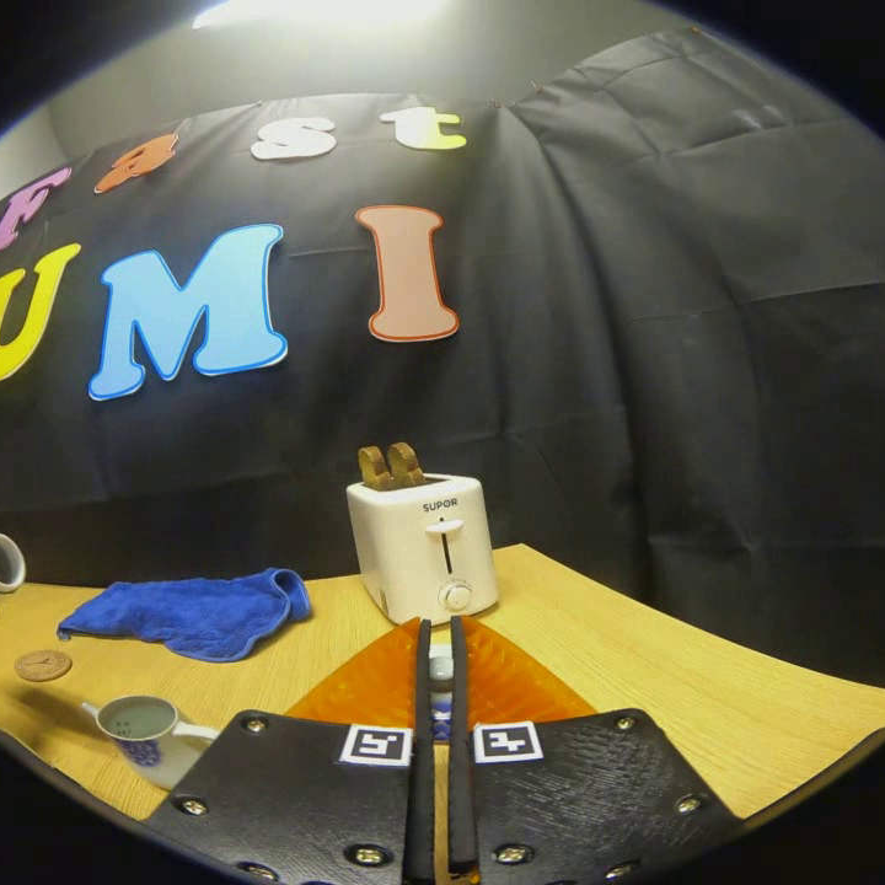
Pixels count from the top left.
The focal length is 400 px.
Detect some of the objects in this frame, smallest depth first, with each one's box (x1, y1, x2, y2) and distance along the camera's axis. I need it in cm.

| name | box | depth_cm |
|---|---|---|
| white toaster | [347, 473, 498, 624] | 37.3 |
| blue cloth | [57, 568, 312, 663] | 38.0 |
| blue letter M | [88, 224, 288, 401] | 54.4 |

